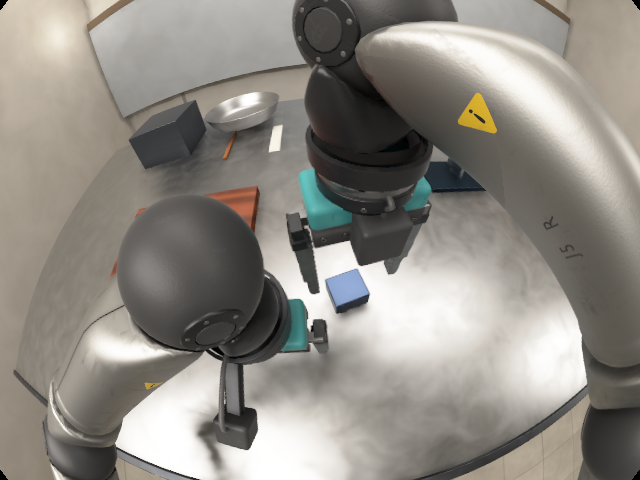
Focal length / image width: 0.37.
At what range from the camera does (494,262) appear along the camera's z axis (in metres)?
0.343

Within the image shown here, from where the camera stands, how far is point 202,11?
948mm

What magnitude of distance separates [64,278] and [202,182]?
527 millimetres

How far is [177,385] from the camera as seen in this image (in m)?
0.261

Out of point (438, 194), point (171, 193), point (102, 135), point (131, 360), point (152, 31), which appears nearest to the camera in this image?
point (131, 360)

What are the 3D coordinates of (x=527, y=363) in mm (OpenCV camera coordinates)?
(320, 191, 230)

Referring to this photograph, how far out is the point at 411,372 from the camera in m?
0.261

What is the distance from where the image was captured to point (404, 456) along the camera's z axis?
0.193 meters

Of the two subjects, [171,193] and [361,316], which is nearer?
[361,316]

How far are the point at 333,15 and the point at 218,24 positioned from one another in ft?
6.245

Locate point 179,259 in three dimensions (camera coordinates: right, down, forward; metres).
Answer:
(-0.044, 0.006, 0.066)

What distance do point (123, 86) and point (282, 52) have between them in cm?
140.7

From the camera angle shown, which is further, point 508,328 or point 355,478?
point 508,328

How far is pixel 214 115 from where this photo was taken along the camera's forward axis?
27.92 inches

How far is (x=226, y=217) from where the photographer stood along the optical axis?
0.278ft

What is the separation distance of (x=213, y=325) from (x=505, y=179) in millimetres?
106

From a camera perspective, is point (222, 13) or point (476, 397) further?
point (222, 13)

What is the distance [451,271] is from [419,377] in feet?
0.581

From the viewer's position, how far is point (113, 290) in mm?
84

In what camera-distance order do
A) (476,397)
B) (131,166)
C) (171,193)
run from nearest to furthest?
1. (476,397)
2. (171,193)
3. (131,166)

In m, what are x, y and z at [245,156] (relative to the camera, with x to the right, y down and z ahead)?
(-0.199, -0.223, 0.586)

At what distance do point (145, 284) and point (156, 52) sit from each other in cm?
214.6

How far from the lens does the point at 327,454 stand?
0.675 feet
